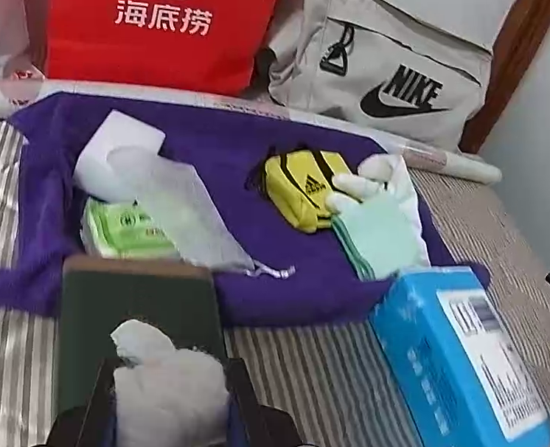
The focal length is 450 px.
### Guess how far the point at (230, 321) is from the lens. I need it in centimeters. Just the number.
28.2

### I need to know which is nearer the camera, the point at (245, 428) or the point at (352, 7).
point at (245, 428)

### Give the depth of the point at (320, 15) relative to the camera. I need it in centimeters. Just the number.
48.4

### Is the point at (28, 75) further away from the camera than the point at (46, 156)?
yes

